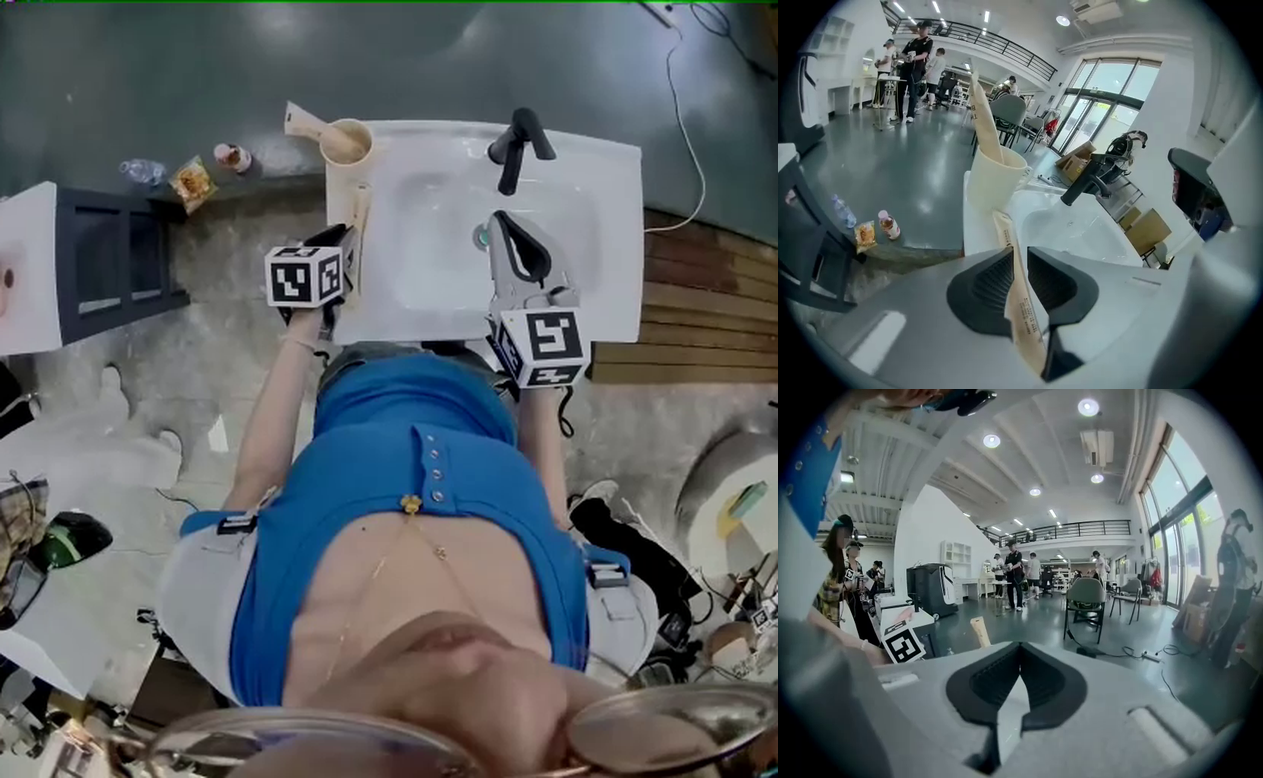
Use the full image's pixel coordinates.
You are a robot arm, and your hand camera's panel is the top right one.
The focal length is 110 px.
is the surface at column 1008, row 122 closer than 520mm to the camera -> No
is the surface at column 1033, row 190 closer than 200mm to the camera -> No
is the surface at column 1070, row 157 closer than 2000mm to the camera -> No
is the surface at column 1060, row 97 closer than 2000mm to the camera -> No
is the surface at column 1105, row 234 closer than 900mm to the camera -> Yes
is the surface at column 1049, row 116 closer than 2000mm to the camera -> No
